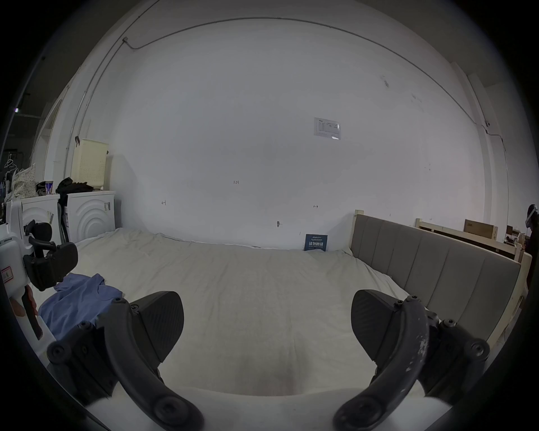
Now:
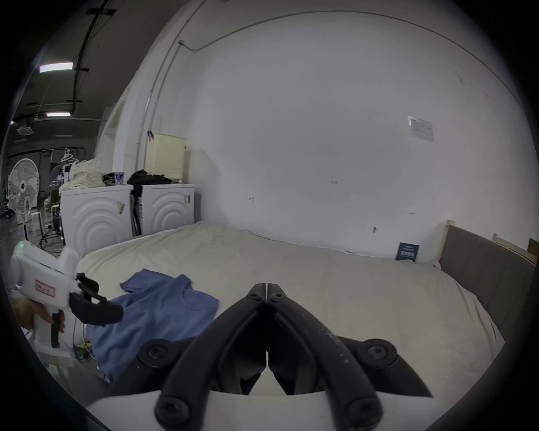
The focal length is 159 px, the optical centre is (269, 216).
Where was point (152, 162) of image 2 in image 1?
[77, 170]
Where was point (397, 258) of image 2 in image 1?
[305, 249]
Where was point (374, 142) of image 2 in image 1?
[276, 143]
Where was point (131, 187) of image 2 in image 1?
[59, 196]
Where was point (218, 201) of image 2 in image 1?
[136, 207]
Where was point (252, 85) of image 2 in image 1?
[173, 90]
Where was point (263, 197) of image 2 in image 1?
[174, 201]
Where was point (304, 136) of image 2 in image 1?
[211, 140]
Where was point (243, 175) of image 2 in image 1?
[156, 179]
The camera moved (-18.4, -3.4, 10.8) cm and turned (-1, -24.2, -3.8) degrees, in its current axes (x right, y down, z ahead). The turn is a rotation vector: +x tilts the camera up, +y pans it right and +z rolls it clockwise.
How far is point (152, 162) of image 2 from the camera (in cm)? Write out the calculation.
Same point in image 1: (77, 170)
Lens distortion: too large to triangulate
Depth: about 117.1 cm
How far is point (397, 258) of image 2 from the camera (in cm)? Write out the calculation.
Same point in image 1: (305, 249)
Lens distortion: too large to triangulate
Depth: about 87.7 cm
